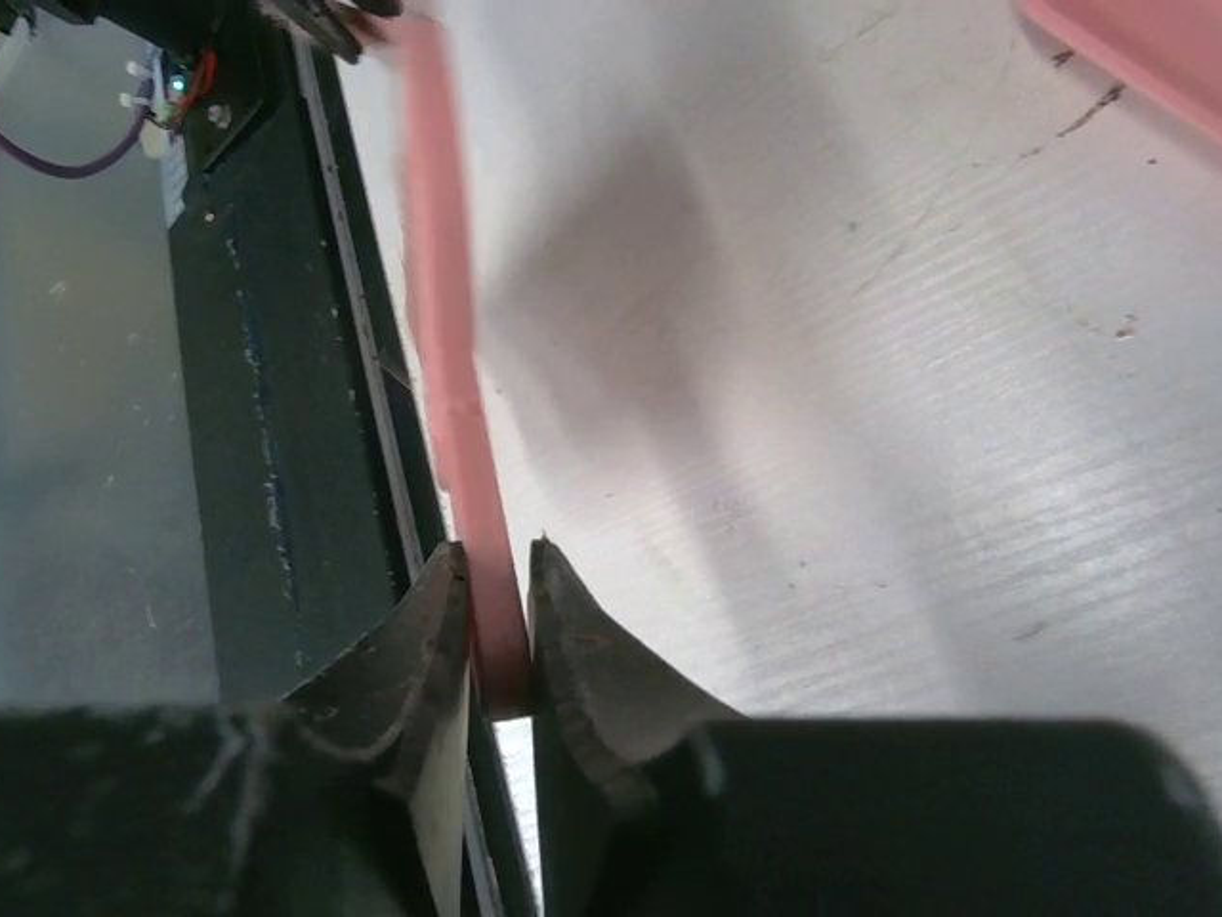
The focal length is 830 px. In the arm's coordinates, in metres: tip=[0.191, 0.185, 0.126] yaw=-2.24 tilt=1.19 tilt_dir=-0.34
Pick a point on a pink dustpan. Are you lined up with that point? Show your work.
Pink dustpan: at (1219, 56)
Where the gripper would land if lowered straight down: (759, 586)
Offset right in the image ≈ 0.117 m
Offset up in the image ≈ 0.114 m
Image right, in the arm's axes = (cos(yaw), sin(yaw)) = (cos(-2.24), sin(-2.24)) = (-0.620, -0.784)
Image up, in the arm's axes = (-sin(yaw), cos(yaw)) = (0.784, -0.620)
Move = offset right × image right + offset up × image up = 0.117 × (-0.620, -0.784) + 0.114 × (0.784, -0.620) = (0.017, -0.162) m
New position = tip + move = (0.191, 0.185) + (0.017, -0.162) = (0.208, 0.023) m
Length of the move = √(0.017² + (-0.162)²) = 0.163 m
Lined up (within 0.02 m)? 0.163 ≥ 0.02, so no
